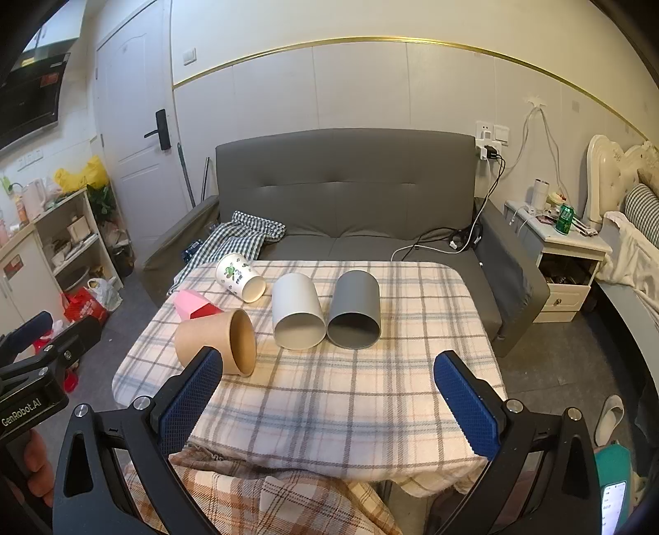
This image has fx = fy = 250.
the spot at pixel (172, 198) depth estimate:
130 cm
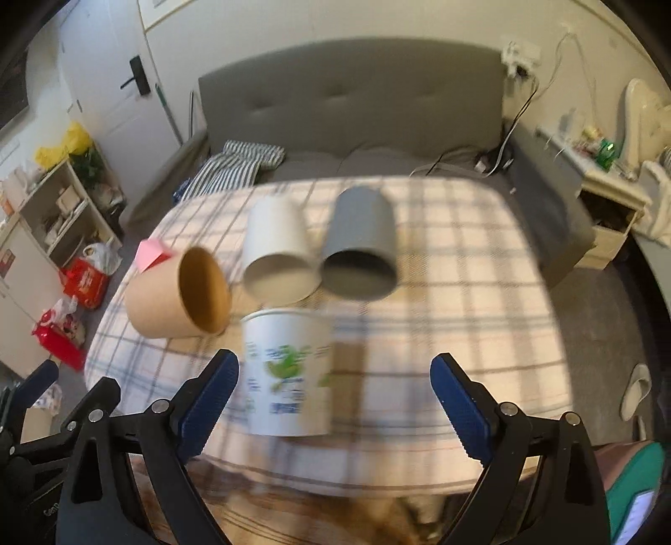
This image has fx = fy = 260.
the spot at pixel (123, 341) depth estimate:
24 cm
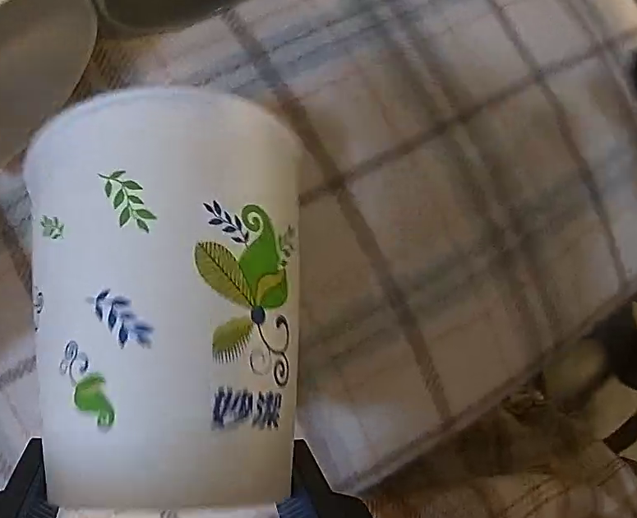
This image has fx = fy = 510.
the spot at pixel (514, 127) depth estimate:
18 cm
